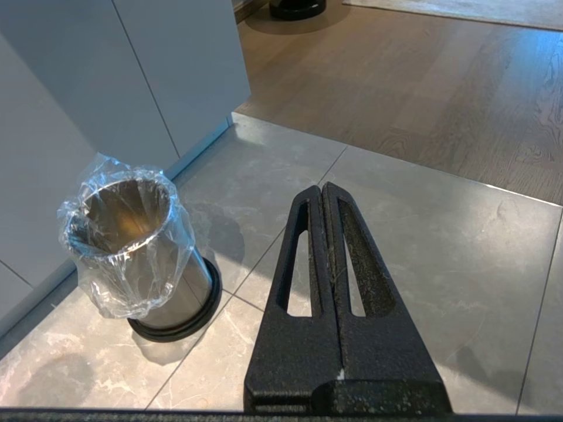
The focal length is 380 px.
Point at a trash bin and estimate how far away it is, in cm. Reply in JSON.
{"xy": [137, 252], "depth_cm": 63.0}
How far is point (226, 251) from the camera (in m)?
0.965
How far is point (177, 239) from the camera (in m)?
0.688
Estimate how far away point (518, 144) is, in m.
1.103
